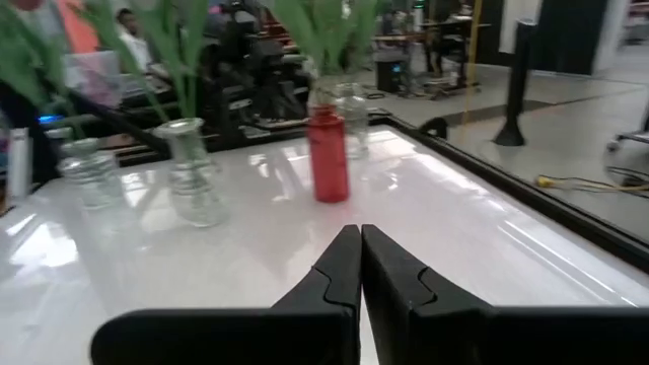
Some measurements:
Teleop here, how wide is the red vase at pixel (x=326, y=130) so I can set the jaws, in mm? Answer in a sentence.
I'd estimate 46mm.

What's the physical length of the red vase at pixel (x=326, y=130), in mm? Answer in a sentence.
It's 132mm long.

